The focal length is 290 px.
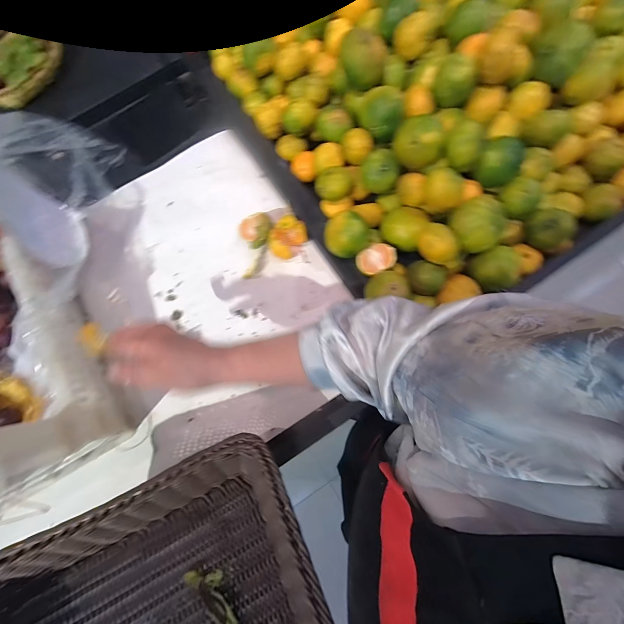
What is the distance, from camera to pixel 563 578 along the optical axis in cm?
10.5

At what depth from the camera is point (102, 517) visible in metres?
0.312

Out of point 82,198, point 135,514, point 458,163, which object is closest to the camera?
point 135,514

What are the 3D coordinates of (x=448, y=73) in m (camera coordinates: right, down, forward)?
(0.209, -0.364, 0.437)

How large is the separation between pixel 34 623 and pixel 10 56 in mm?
1187

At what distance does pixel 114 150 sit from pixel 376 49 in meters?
0.571

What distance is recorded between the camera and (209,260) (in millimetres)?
559

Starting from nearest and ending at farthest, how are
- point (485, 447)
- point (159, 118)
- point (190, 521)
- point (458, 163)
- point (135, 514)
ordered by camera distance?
1. point (485, 447)
2. point (135, 514)
3. point (190, 521)
4. point (458, 163)
5. point (159, 118)

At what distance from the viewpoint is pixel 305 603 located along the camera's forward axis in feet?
0.951

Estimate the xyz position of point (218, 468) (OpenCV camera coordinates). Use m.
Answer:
(-0.121, 0.204, 0.372)

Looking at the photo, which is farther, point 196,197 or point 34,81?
point 34,81

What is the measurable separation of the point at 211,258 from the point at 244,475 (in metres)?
0.382

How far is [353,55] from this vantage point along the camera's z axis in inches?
17.83

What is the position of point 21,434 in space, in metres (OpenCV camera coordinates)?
(-0.328, 0.138, 0.323)

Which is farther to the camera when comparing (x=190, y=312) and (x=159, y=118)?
(x=159, y=118)

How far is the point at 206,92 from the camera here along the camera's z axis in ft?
2.161

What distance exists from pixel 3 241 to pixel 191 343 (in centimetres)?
42.2

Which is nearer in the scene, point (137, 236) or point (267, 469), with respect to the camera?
point (267, 469)

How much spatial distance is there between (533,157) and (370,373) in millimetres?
475

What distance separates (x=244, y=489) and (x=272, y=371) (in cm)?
20.3

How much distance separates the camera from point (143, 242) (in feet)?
1.903

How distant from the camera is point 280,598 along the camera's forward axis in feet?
1.116

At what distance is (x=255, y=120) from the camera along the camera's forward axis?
1.893ft
